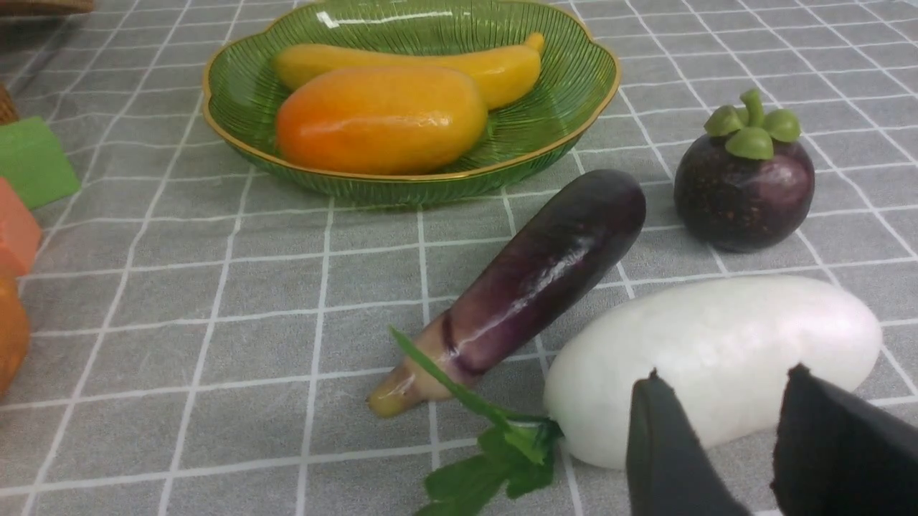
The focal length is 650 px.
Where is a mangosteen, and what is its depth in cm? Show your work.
Pixel: (744, 187)
Endpoints: (694, 141), (806, 216)
Size in pixels = √((806 - 694)² + (216 - 141)²) = 135 px
Real size ≈ 6.2 cm
Distance from the camera = focal length · real size / size in pixels = 650 · 6.2 / 135 = 29.9 cm
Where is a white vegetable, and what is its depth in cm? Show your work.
Pixel: (721, 332)
Endpoints: (548, 414), (868, 308)
Size in pixels = √((868 - 548)² + (414 - 308)²) = 337 px
Real size ≈ 11.8 cm
Distance from the camera = focal length · real size / size in pixels = 650 · 11.8 / 337 = 22.8 cm
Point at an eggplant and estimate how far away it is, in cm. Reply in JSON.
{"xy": [553, 262], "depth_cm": 27.6}
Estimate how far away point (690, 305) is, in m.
0.23
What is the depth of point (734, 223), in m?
0.30
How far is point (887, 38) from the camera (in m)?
0.50
